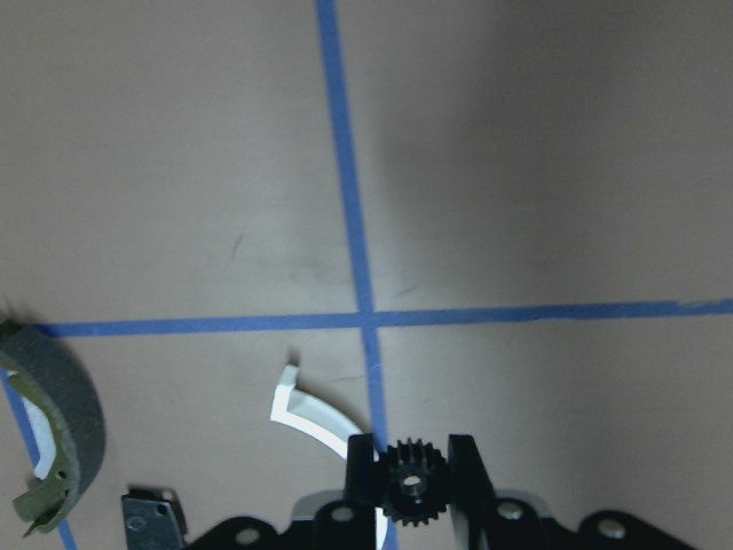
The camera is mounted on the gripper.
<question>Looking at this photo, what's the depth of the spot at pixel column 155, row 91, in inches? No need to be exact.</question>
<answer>~11 in.</answer>
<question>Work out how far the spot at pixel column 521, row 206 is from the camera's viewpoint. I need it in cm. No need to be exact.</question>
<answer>~29 cm.</answer>
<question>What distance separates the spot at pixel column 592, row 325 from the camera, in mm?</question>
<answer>~307 mm.</answer>
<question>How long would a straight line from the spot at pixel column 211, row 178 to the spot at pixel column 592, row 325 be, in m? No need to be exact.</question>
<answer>~0.23 m.</answer>
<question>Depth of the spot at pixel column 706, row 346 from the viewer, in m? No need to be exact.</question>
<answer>~0.31 m.</answer>
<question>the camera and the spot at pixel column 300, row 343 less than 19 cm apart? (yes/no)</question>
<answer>No.</answer>
